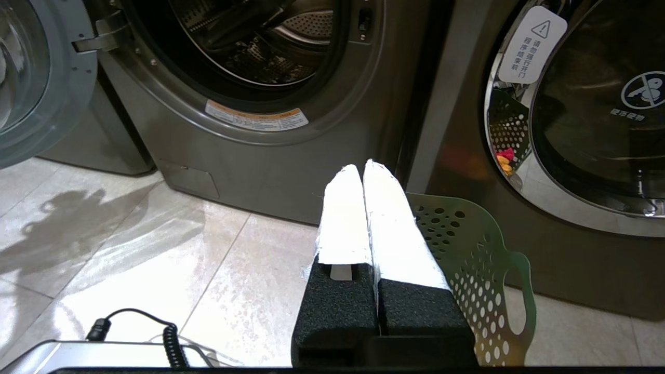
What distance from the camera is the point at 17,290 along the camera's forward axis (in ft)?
2.768

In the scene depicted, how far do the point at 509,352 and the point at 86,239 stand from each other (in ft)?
3.492

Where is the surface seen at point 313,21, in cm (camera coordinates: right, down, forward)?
(-5.9, -53.1, 107.8)

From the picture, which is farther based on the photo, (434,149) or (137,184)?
(137,184)

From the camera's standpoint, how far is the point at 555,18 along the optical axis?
1.332 ft

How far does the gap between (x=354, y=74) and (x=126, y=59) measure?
19.43 inches

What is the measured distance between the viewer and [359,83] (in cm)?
61.9

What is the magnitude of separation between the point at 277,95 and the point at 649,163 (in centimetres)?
67.1

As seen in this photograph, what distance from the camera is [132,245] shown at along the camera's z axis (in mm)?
928

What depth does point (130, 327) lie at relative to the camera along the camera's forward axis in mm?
784

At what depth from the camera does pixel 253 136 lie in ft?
2.505

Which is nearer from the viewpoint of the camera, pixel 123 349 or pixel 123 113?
pixel 123 349

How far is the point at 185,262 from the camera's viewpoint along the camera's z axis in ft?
2.941

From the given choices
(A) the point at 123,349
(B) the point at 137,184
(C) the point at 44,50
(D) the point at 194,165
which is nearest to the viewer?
(A) the point at 123,349

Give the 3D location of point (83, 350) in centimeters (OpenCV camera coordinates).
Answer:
(-37.9, 25.3, 50.6)

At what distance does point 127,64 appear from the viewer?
0.717m

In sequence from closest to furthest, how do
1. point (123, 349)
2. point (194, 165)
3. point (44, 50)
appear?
point (123, 349) < point (44, 50) < point (194, 165)

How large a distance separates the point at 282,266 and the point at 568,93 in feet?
2.345

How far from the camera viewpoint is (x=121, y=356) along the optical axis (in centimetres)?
50.2

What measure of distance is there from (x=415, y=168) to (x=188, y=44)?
584mm

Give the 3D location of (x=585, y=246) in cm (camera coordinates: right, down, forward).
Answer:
(50.2, 12.1, 65.2)

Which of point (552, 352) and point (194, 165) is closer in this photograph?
point (552, 352)

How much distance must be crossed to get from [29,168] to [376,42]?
123.7 centimetres
